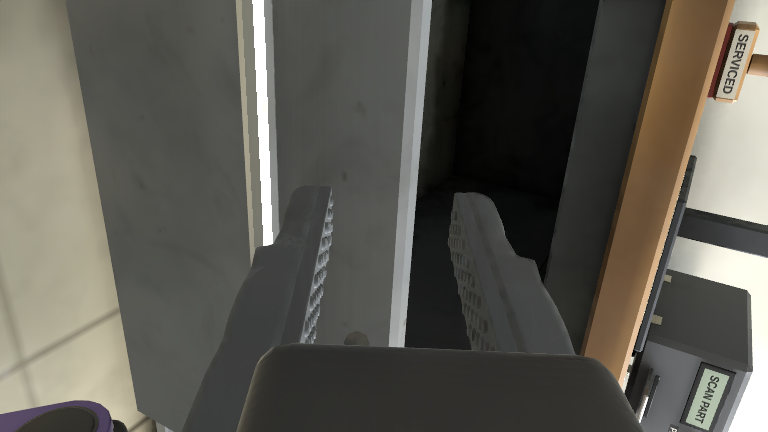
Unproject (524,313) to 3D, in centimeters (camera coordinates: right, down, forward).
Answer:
(2.7, 1.9, 11.0)

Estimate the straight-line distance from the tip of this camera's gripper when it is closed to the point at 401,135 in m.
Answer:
0.057

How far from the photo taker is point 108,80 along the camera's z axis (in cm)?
29.2

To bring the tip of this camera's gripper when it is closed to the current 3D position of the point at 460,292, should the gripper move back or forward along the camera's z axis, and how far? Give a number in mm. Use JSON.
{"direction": "back", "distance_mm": 25}

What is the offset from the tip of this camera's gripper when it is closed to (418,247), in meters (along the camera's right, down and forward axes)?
(0.035, 0.034, 0.444)

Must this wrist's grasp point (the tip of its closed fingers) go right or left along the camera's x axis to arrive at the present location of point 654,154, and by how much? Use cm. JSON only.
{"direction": "right", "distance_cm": 19.6}

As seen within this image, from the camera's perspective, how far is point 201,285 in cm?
31.3

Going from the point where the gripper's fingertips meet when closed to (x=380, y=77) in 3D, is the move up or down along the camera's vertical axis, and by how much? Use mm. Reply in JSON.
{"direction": "up", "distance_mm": 51}

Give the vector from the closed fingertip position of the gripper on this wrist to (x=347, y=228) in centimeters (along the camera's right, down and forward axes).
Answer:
(-1.8, 0.6, 7.8)

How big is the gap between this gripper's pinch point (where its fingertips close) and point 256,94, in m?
0.068

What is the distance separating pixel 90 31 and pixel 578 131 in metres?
0.366

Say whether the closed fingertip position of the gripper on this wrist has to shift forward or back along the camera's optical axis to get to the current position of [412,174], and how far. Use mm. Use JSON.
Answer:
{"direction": "forward", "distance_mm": 58}

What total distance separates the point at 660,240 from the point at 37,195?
87.7 cm

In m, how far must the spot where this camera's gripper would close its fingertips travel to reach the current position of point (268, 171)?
0.063

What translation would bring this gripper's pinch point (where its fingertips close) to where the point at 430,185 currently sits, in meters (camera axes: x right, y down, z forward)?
(0.059, -0.040, 0.585)

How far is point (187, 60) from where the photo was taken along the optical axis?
259mm

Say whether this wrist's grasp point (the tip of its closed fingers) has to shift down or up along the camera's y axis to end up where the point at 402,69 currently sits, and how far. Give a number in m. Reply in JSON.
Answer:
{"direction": "up", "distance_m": 0.053}

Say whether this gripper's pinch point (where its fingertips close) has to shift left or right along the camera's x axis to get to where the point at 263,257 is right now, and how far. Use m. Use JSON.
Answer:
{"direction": "left", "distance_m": 0.028}

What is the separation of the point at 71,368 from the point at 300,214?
3.506 feet

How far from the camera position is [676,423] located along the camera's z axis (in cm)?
85.5
